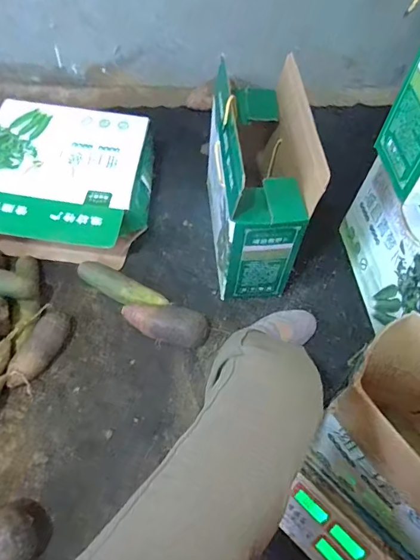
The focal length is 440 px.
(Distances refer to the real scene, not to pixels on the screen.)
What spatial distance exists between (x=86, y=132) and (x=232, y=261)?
460 mm

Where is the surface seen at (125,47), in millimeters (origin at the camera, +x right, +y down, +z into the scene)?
(-229, -629, 1184)

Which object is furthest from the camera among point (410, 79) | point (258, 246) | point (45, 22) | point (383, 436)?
point (45, 22)

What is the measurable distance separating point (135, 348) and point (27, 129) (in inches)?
21.78

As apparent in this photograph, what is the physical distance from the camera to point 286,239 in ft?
2.554

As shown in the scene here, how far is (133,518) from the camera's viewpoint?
395mm

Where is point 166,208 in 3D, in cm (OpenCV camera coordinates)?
(-10.7, -17.6, 107.9)

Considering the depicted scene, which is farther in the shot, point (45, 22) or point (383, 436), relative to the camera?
point (45, 22)

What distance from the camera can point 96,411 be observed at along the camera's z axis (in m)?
0.808

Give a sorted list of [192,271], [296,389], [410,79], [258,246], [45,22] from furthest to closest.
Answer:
[45,22] → [192,271] → [258,246] → [410,79] → [296,389]

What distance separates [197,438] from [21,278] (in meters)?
0.604

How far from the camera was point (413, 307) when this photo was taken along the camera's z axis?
0.788 metres

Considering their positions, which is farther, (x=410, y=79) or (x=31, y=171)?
(x=31, y=171)

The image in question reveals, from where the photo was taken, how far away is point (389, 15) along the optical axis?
1071 millimetres

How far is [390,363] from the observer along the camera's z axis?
25.02 inches

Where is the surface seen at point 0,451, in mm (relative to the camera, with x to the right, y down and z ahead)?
(-366, 299, 766)

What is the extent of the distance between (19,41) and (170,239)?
2.254ft

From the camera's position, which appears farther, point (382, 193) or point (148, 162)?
point (148, 162)

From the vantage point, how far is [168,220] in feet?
3.466

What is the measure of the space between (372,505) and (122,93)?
3.890ft

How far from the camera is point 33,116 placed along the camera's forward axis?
0.994 metres

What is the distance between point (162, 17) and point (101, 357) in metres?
0.874

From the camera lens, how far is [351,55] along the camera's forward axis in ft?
3.806
